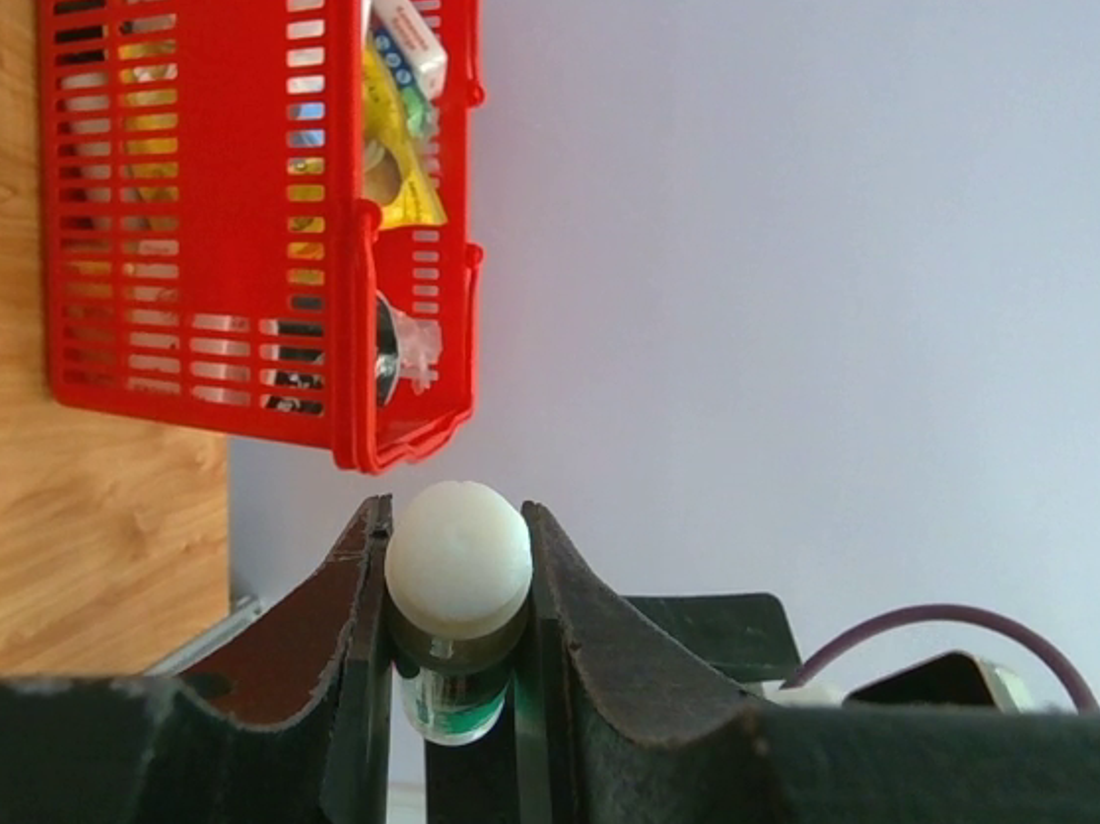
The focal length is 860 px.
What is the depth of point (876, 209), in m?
0.764
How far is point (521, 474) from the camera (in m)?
0.850
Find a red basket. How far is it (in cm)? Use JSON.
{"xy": [223, 261], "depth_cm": 52.2}
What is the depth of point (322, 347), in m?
0.508
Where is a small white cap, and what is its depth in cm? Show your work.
Pixel: (456, 562)
Opposite edges: (458, 483), (458, 639)
Apparent size = 639 − 483 = 156 px
True size ≈ 1.8 cm
Distance from the camera = focal length × true size / apparent size = 860 × 1.8 / 156 = 9.9 cm
